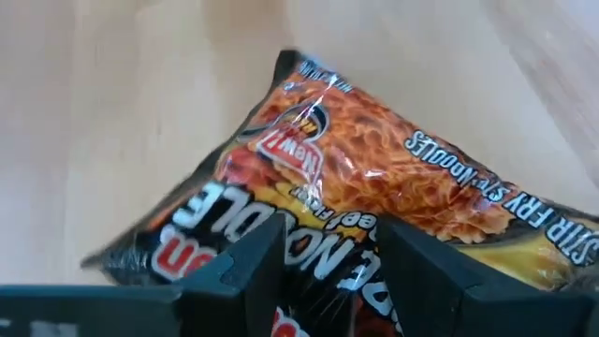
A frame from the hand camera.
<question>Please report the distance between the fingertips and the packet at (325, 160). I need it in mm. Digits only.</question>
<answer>25</answer>
